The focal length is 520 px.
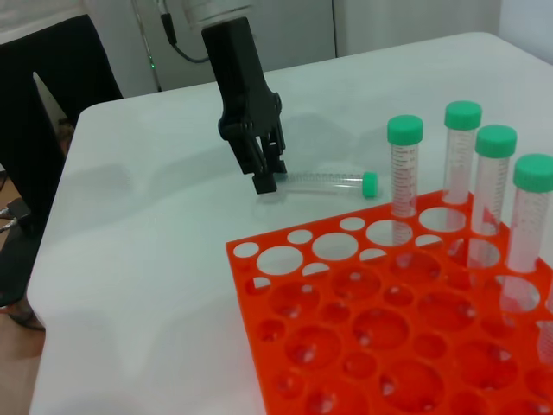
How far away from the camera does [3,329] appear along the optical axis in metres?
1.575

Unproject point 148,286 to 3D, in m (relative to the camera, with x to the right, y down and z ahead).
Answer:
(-0.106, 0.061, 0.415)

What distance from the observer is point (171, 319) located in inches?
15.08

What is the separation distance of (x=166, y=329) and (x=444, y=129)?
376 millimetres

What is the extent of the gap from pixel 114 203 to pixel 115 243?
67 millimetres

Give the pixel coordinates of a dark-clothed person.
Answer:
(82, 65)

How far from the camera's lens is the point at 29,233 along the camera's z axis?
1.756 meters

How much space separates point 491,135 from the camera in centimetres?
29.9

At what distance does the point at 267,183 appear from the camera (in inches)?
19.35

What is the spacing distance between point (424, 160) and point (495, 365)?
0.959 feet

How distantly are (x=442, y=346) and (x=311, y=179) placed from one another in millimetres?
271

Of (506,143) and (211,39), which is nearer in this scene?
(506,143)

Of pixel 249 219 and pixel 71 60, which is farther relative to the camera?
pixel 71 60

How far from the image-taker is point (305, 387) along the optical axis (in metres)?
0.263

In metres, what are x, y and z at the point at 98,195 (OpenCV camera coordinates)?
(-0.187, -0.013, 0.534)

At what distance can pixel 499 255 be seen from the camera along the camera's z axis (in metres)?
0.318

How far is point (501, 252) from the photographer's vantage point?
0.319m

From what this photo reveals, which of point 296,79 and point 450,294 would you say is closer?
point 450,294
